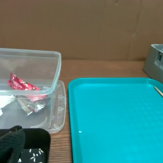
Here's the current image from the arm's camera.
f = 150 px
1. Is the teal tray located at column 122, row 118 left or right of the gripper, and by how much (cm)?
right by 6.2 centimetres
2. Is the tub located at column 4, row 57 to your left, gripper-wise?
yes
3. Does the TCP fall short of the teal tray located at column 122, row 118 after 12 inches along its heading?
no
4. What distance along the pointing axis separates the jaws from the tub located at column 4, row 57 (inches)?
roughly 11.3 inches
